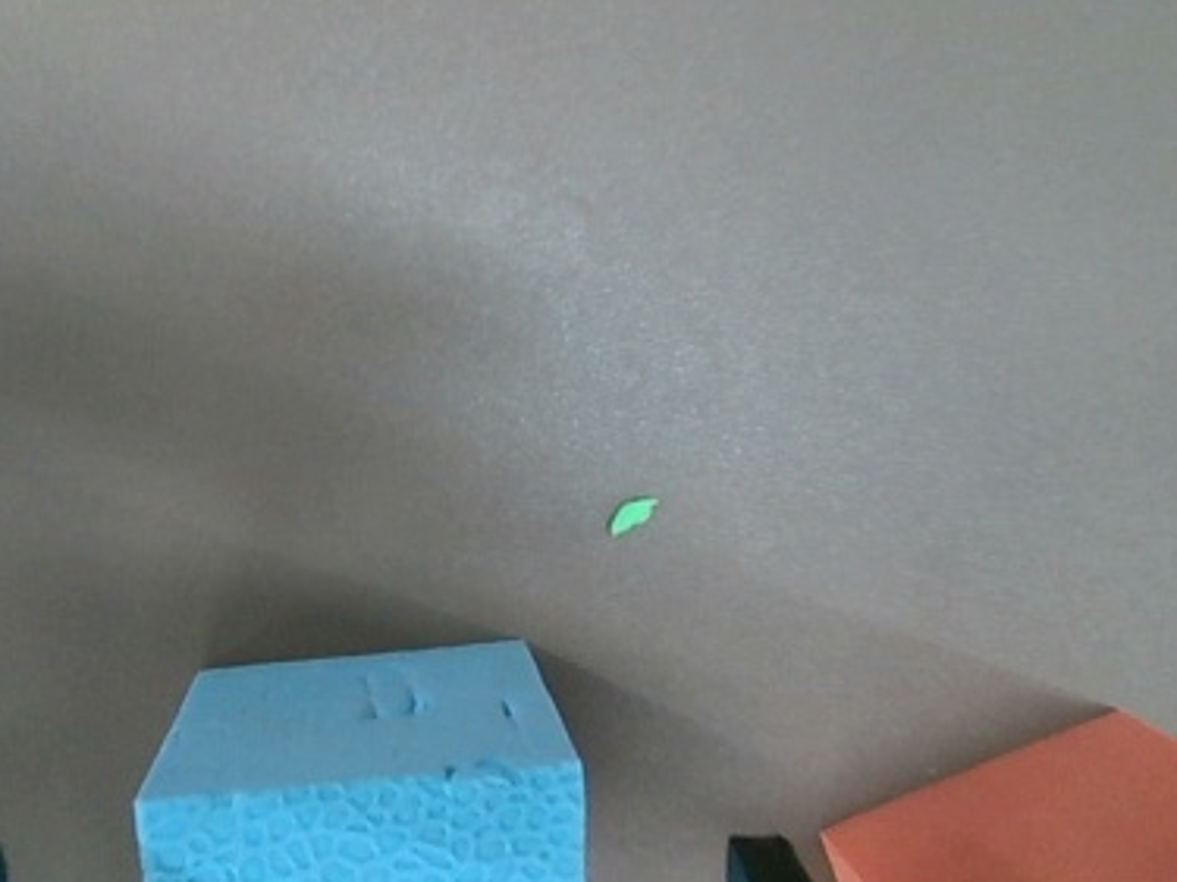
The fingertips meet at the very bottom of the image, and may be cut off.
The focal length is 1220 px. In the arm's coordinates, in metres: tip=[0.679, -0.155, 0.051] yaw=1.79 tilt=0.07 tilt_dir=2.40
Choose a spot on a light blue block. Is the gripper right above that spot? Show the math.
Light blue block: pixel (356, 823)
Going straight down, the gripper lands at: (370, 864)
Offset right in the picture ≈ -0.002 m
Offset up in the picture ≈ 0.006 m
Picture right, in the arm's axes = (cos(yaw), sin(yaw)) = (cos(1.79), sin(1.79)) = (-0.217, 0.976)
Picture up, in the arm's axes = (-sin(yaw), cos(yaw)) = (-0.976, -0.217)
Move = offset right * picture right + offset up * picture up = -0.002 * (-0.217, 0.976) + 0.006 * (-0.976, -0.217) = (-0.005, -0.003) m
Target = tip + move = (0.679, -0.155) + (-0.005, -0.003) = (0.674, -0.158) m
Length of the move = sqrt((-0.005)^2 + (-0.003)^2) = 0.006 m
Lined up (within 0.02 m)? 0.006 < 0.02, so yes
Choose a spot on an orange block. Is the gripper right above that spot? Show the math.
Orange block: pixel (1103, 880)
Going straight down, the gripper lands at: (370, 864)
Offset right in the picture ≈ 0.108 m
Offset up in the picture ≈ -0.011 m
Picture right, in the arm's axes = (cos(yaw), sin(yaw)) = (cos(1.79), sin(1.79)) = (-0.217, 0.976)
Picture up, in the arm's axes = (-sin(yaw), cos(yaw)) = (-0.976, -0.217)
Move = offset right * picture right + offset up * picture up = 0.108 * (-0.217, 0.976) + (-0.011) * (-0.976, -0.217) = (-0.013, 0.108) m
Target = tip + move = (0.679, -0.155) + (-0.013, 0.108) = (0.666, -0.047) m
Length of the move = sqrt((-0.013)^2 + 0.108^2) = 0.109 m
Lined up (within 0.02 m)? 0.109 >= 0.02, so no
